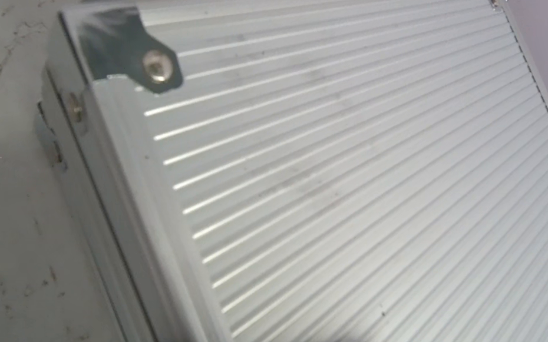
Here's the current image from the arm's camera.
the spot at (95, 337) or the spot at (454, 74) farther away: the spot at (454, 74)
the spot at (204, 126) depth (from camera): 8.8 cm
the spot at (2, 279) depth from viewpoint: 11.2 cm
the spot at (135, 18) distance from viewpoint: 8.7 cm
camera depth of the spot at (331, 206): 10.1 cm
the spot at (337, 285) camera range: 9.7 cm
